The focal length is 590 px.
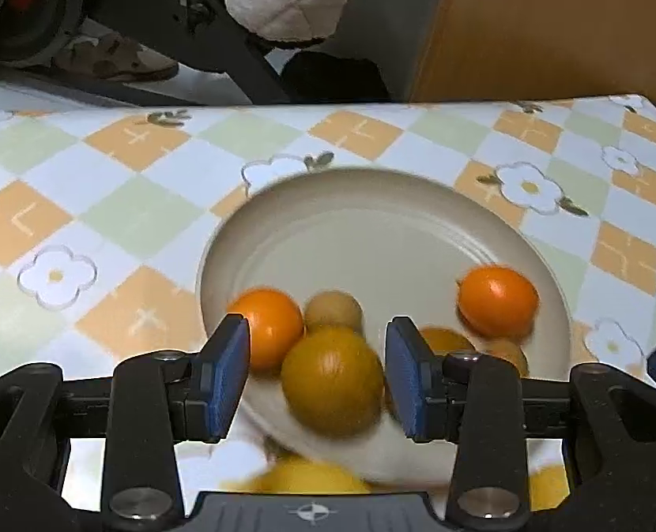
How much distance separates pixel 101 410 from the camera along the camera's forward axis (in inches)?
3.67

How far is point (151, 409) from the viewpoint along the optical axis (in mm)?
89

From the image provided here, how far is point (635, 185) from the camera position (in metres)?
0.448

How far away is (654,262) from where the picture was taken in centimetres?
38.8

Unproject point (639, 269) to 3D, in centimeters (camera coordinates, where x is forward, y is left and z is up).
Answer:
(38.0, -22.1, -0.8)

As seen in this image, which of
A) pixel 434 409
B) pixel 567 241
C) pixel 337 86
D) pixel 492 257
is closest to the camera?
pixel 434 409

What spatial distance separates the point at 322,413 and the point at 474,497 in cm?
17.9

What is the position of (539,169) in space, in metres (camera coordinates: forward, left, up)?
(0.438, -0.166, 0.073)

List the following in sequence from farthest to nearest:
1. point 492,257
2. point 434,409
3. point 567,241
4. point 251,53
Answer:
point 251,53 → point 567,241 → point 492,257 → point 434,409

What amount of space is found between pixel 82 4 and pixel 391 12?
650mm

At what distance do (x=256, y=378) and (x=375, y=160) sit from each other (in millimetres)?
207

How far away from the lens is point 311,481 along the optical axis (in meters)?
0.201

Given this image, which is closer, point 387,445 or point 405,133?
point 387,445

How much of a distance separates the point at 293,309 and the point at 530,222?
20.6cm

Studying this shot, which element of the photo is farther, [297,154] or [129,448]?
[297,154]

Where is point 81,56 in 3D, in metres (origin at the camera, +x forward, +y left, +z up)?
(1.209, 0.567, 0.470)

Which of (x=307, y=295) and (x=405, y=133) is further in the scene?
(x=405, y=133)

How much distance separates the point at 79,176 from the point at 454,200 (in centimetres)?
23.5

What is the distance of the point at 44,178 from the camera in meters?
0.339

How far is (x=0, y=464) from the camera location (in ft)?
0.210

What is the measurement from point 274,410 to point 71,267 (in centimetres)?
13.9

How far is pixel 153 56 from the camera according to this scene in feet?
4.081

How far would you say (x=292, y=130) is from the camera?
0.418 meters
